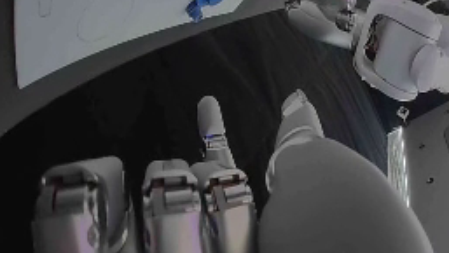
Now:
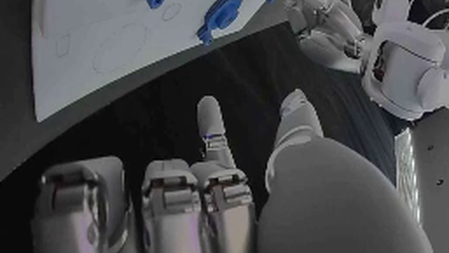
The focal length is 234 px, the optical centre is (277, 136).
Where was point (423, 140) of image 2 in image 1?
[415, 139]
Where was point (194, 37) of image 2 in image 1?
[184, 13]
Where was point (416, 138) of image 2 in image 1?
[408, 137]
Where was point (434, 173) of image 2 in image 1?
[424, 171]
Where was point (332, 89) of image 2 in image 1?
[325, 83]
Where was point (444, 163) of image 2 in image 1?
[435, 161]
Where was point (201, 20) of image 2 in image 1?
out of view
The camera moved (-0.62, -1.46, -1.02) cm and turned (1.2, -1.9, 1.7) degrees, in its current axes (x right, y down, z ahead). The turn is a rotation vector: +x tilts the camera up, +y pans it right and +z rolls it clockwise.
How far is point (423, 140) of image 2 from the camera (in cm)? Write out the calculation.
In image 1: (415, 139)
Lens distortion: too large to triangulate
Estimated depth: about 228.8 cm
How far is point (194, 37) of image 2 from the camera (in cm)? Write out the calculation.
In image 1: (184, 13)
Lens distortion: too large to triangulate
Estimated depth: about 32.9 cm
